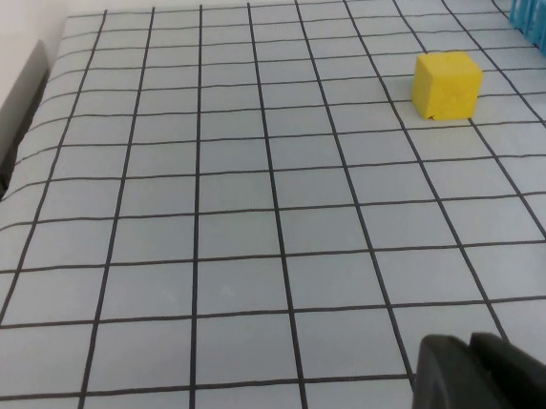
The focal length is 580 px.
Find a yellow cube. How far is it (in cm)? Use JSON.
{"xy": [449, 85], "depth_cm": 43.4}
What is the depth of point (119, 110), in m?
0.48
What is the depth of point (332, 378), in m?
0.28
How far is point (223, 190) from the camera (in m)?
0.39
